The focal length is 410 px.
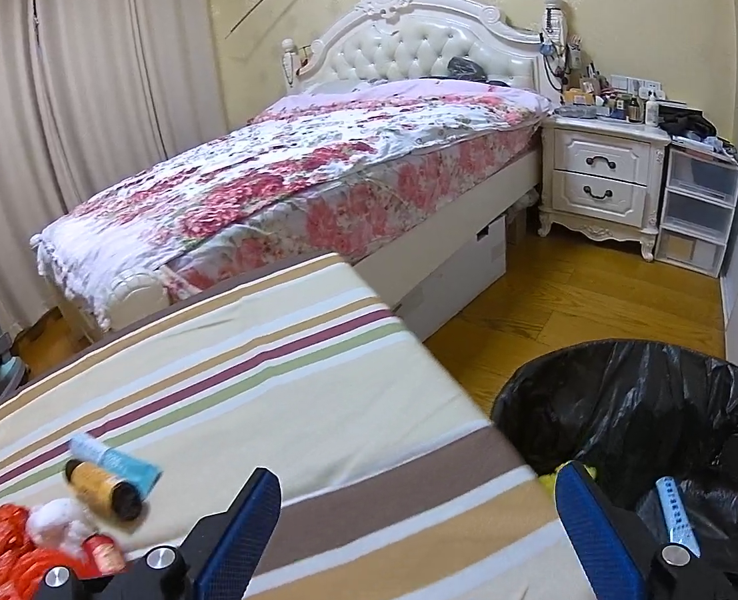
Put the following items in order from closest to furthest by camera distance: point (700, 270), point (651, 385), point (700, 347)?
point (651, 385) < point (700, 347) < point (700, 270)

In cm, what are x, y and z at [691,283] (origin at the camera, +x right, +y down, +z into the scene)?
(127.6, -12.3, 127.5)

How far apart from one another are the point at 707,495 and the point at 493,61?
6.838 feet

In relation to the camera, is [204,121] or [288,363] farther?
[204,121]

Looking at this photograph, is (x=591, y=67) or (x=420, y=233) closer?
(x=420, y=233)

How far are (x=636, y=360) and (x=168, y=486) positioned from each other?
14.95 inches

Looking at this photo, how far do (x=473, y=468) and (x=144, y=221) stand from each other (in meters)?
0.713

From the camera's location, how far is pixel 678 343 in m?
1.027

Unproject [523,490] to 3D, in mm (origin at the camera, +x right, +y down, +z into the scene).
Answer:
(66, 81, 154)

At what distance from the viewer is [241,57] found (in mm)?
2803

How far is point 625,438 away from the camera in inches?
11.53

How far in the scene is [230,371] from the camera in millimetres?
268

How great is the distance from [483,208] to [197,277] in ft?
3.187

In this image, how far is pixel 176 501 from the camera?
18.3cm

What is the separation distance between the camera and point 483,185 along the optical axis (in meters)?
1.236

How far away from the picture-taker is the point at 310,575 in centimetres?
14.0

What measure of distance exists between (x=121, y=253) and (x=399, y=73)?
203.8 centimetres

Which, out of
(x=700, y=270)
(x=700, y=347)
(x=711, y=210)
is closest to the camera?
(x=700, y=347)

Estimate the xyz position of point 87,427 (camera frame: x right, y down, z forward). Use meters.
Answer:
(-0.220, 0.085, 0.249)

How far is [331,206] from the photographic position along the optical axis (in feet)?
2.512

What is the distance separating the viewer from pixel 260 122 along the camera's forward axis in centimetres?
222.0

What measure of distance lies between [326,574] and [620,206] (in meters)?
1.720
